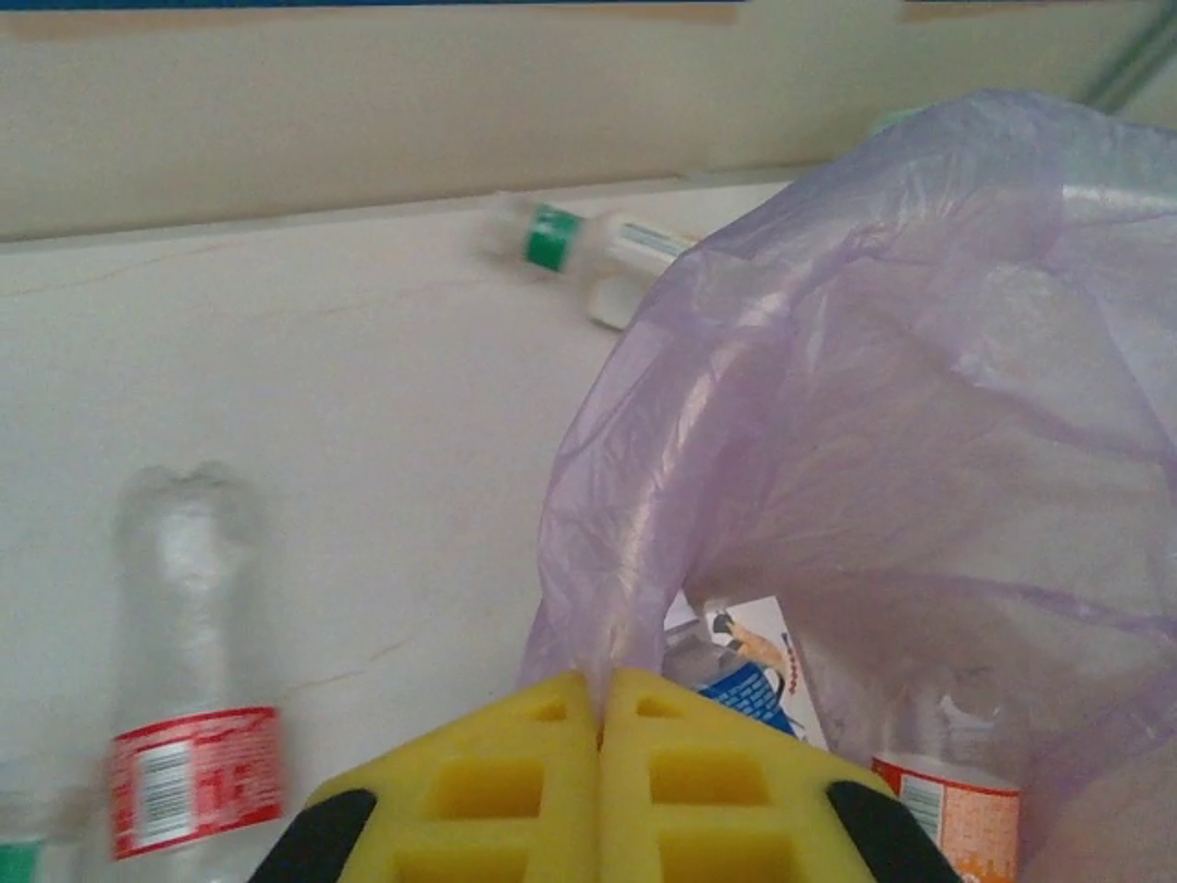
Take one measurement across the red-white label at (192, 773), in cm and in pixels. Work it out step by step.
Real size ~ 4.6 cm
Edges: (178, 718), (208, 835)
Apparent size = sqrt((208 - 178)**2 + (835 - 718)**2) = 121 px
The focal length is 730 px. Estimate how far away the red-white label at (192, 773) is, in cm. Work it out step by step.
Distance = focal length * real size / apparent size = 730 * 4.6 / 121 = 27.8 cm
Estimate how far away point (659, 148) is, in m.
0.558
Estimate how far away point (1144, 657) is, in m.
0.232
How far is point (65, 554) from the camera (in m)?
0.358
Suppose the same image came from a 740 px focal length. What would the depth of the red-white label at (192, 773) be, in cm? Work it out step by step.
Distance = focal length * real size / apparent size = 740 * 4.6 / 121 = 28.1 cm
